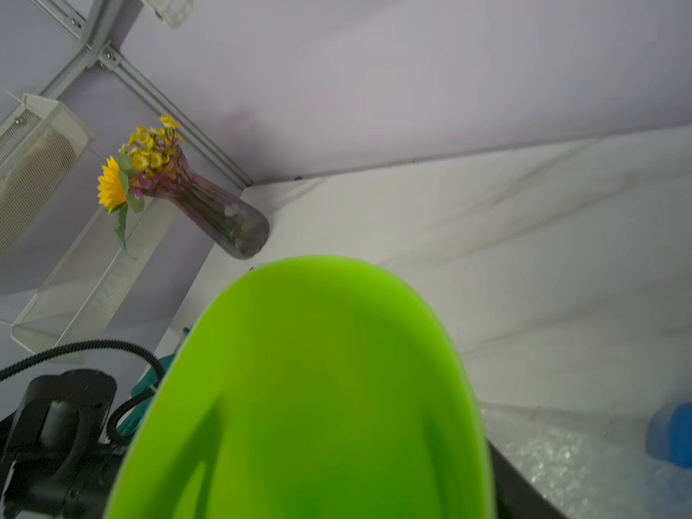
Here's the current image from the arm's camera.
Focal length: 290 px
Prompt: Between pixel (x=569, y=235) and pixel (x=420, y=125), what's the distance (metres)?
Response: 0.228 meters

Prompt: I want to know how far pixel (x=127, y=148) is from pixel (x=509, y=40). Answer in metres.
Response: 0.687 meters

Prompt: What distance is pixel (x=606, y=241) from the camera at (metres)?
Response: 0.278 meters

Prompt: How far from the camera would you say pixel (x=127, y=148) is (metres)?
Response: 0.575 meters

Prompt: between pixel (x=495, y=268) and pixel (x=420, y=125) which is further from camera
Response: pixel (x=420, y=125)

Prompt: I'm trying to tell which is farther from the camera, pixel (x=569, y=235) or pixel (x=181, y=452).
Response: pixel (x=569, y=235)

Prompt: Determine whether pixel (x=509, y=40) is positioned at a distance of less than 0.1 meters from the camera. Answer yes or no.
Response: no

